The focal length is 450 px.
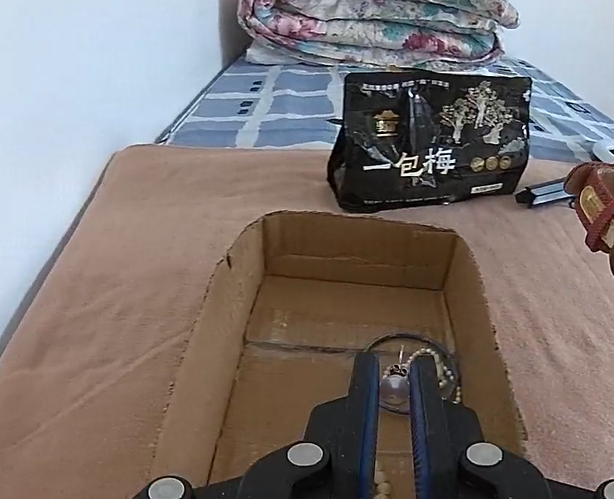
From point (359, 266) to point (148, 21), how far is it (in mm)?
544

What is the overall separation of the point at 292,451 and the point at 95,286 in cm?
35.2

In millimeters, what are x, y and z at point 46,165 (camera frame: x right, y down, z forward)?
(-280, -87, 410)

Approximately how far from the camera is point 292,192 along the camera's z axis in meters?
0.514

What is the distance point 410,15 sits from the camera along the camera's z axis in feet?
3.386

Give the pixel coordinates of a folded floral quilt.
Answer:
[375,8]

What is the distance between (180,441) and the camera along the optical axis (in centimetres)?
21.3

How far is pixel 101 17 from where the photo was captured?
1.548 feet

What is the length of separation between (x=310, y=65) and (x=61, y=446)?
106.9 cm

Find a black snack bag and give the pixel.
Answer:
(433,138)

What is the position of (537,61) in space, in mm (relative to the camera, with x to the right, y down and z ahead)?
(894, -768, 1505)

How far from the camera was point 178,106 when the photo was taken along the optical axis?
2.673 ft

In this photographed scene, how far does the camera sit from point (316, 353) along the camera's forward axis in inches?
12.37

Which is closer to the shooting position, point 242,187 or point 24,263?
point 24,263

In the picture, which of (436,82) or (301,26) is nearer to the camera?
(436,82)

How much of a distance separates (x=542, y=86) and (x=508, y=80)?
885mm

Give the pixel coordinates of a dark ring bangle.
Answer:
[411, 342]

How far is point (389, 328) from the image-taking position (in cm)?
33.2

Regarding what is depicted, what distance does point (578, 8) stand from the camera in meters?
1.345

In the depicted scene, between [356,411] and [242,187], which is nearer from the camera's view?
[356,411]

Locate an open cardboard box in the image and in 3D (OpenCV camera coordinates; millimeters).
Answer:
(216, 319), at (-60, 45, 284)
